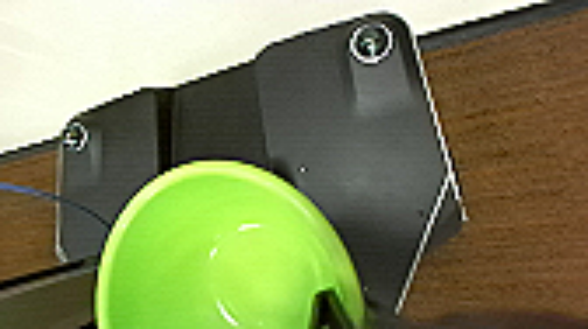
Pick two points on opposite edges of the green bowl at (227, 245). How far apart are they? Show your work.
Actual span: about 11.2 cm
Opposite edges: (106, 245), (344, 245)
Apparent span = 344 - 106 = 238 px
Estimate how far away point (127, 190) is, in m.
0.538
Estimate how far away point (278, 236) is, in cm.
16.9
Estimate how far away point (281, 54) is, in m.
0.468
